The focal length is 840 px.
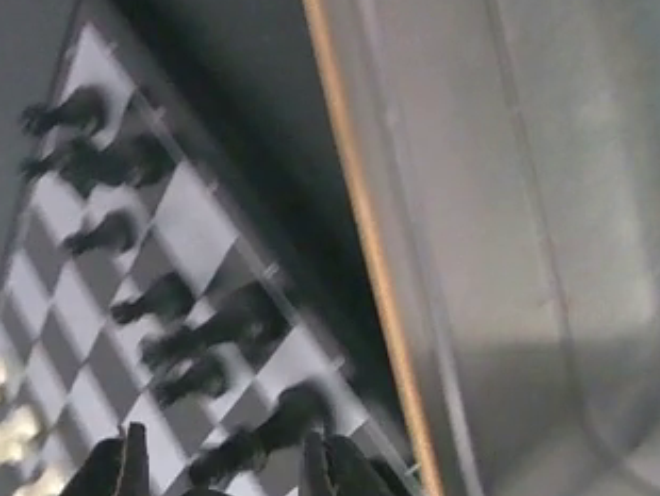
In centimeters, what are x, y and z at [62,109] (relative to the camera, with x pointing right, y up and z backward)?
(-9.0, 4.7, -27.2)

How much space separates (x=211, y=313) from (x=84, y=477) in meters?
0.187

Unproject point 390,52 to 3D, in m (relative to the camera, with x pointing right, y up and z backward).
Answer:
(0.011, 0.036, -0.153)

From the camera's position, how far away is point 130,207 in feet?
0.924

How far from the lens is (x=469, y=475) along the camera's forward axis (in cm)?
16.1

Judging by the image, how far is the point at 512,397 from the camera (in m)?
0.170

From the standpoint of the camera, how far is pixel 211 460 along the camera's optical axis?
0.703 ft

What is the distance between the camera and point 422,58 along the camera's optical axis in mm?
160

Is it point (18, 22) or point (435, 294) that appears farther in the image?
point (18, 22)

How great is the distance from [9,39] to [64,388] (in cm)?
15.7

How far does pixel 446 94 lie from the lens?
164mm

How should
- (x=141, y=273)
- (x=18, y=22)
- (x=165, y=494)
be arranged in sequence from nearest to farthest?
(x=141, y=273)
(x=165, y=494)
(x=18, y=22)

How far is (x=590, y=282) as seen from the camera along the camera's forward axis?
0.184 m

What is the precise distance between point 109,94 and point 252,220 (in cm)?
7.6

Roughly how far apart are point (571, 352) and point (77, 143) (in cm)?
18.4

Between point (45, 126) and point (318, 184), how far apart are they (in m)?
0.099

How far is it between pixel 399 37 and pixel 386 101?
1.3 centimetres

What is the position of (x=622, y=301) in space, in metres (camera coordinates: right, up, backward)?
(0.059, -0.010, -0.182)

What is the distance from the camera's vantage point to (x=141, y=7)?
266 mm

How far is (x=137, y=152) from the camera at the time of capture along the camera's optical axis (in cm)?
26.3

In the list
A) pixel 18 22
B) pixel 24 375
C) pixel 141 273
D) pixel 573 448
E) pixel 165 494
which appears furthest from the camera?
pixel 24 375

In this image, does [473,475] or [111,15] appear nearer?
[473,475]

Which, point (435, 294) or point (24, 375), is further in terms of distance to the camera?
point (24, 375)
